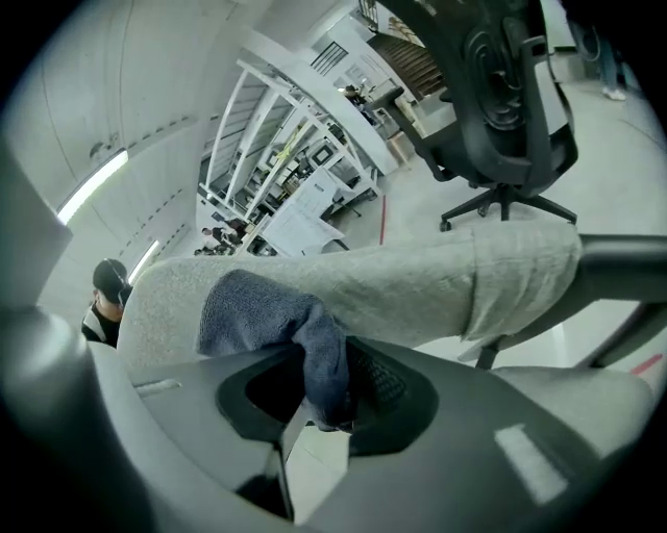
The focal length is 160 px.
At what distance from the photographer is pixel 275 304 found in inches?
3.40

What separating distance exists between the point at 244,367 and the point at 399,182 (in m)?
1.747

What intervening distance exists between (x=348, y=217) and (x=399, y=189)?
0.651m

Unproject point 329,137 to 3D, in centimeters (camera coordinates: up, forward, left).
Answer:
(113.4, 121.2, 1.1)

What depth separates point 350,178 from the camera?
184.7 centimetres

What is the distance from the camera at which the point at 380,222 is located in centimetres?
127.0

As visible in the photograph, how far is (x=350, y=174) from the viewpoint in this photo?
1.902 metres

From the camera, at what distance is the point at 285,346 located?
86mm

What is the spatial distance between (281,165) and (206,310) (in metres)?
1.985

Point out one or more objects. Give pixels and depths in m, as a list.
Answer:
- dark blue terry cloth (263, 311): 0.085 m

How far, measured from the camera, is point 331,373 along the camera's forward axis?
84 millimetres

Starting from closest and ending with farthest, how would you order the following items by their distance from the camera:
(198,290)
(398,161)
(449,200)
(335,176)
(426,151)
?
(198,290) → (426,151) → (449,200) → (335,176) → (398,161)

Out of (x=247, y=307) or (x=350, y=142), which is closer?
(x=247, y=307)

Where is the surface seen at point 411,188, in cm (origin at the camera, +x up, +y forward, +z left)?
(64.3, 121.4, -69.6)

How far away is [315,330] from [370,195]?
1.821 m

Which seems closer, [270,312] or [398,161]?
[270,312]

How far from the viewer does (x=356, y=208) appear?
1.763 m

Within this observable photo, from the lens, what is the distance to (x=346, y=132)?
1492mm
